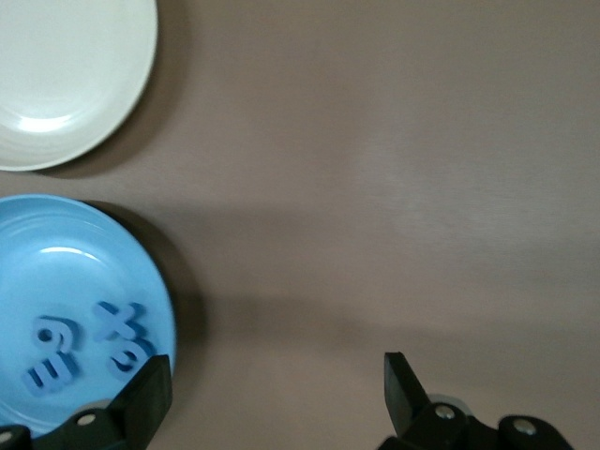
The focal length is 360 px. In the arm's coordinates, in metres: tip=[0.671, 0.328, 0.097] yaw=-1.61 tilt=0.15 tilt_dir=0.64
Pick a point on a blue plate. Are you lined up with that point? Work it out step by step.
Blue plate: pixel (86, 311)
Going straight down, the gripper lands at: (298, 307)
Offset right in the image ~ -0.159 m
Offset up in the image ~ -0.002 m
Image right, in the arm's axes = (cos(yaw), sin(yaw)) = (cos(-1.61), sin(-1.61)) = (-0.039, -0.999)
Image up, in the arm's axes = (-sin(yaw), cos(yaw)) = (0.999, -0.039)
Move = offset right * image right + offset up * image up = -0.159 * (-0.039, -0.999) + (-0.002) * (0.999, -0.039) = (0.004, 0.159) m
Target = tip + move = (0.671, 0.328) + (0.004, 0.159) = (0.675, 0.487) m
Length of the move = sqrt(0.004**2 + 0.159**2) = 0.159 m
Lined up (within 0.02 m)? 0.159 >= 0.02, so no
